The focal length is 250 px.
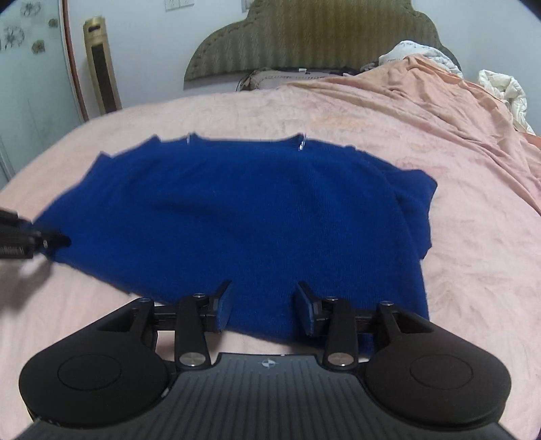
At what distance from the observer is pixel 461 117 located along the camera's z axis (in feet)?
1.414

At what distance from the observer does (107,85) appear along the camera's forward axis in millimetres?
990

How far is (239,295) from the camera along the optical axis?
16.5 centimetres

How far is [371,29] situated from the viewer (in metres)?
1.141

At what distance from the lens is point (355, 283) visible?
0.157 m

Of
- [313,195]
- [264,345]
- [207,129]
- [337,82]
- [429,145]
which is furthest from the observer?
[337,82]

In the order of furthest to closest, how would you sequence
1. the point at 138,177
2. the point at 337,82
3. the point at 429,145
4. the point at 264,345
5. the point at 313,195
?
1. the point at 337,82
2. the point at 429,145
3. the point at 138,177
4. the point at 313,195
5. the point at 264,345

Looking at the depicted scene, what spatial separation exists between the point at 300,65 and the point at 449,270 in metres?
1.518

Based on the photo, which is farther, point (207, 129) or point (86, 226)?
point (207, 129)

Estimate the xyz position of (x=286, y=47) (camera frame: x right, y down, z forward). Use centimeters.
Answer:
(11.2, -105.6, 120.4)

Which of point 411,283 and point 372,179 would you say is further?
point 372,179

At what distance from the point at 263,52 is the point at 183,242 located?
1.441 meters

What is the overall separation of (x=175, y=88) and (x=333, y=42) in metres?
1.009

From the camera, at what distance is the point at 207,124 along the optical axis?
1.487 ft

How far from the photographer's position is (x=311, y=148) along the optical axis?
0.326 metres

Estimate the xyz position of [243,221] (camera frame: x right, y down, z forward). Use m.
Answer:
(-0.021, -0.004, 0.213)

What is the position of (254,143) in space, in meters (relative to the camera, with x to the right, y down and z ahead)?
(-0.019, -0.121, 0.353)

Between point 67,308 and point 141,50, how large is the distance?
61.74 inches

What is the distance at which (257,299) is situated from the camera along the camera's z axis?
0.162 meters

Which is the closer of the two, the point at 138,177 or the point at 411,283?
the point at 411,283

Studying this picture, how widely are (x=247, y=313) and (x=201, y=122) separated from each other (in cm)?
42.4

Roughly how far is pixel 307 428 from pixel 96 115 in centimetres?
186.7

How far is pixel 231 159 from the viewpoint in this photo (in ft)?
0.953
